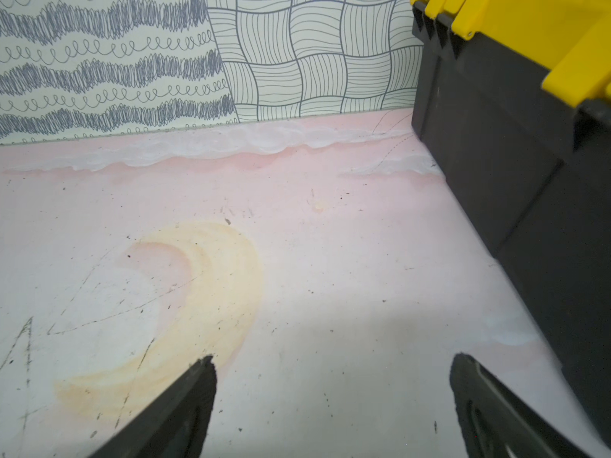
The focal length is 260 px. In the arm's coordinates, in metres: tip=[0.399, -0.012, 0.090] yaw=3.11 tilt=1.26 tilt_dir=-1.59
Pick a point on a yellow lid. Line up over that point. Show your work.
Yellow lid: at (595, 63)
Where the gripper would land: (335, 420)
Error right in the picture ≈ 0.104 m
Error up in the picture ≈ 0.082 m
Picture right, in the arm's axes = (cos(yaw), sin(yaw)) = (cos(3.11), sin(3.11)) = (-1.000, 0.032)
Picture up, in the arm's axes = (-sin(yaw), cos(yaw)) = (-0.032, -1.000)
Move = error right * picture right + error up * picture up = 0.104 * (-1.000, 0.032) + 0.082 * (-0.032, -1.000) = (-0.107, -0.079) m
Goal = tip + move = (0.399, -0.012) + (-0.107, -0.079) = (0.292, -0.091) m
Distance to move = sqrt((-0.107)^2 + (-0.079)^2) = 0.133 m
Already lined up (within 0.02 m)? 0.133 >= 0.02, so no
